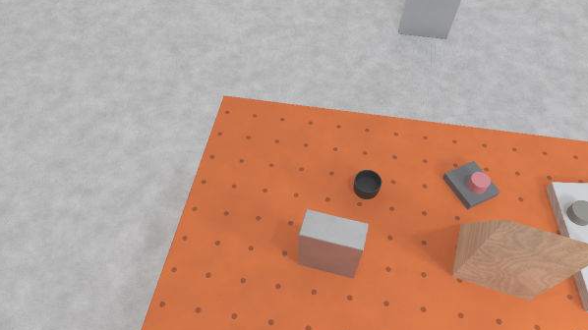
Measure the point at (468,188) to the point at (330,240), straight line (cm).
25.1 cm
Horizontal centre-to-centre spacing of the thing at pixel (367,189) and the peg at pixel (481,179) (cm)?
15.7 cm
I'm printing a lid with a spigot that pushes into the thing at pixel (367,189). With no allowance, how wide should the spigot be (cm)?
3.6 cm
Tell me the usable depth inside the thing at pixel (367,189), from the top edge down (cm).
1.6 cm
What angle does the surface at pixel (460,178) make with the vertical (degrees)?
90 deg
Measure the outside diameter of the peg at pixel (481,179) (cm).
2.7 cm
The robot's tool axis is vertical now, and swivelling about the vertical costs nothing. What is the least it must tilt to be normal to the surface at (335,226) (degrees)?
0 deg
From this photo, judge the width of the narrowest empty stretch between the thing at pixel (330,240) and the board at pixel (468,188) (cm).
17.5 cm
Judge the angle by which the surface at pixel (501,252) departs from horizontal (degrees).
90 deg
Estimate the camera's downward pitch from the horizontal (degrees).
55 deg
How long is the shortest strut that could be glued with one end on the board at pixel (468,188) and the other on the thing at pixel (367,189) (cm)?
9.8 cm
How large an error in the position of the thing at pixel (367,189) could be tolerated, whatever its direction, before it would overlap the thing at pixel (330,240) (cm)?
8.6 cm
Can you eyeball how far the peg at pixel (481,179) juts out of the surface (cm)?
1.7 cm
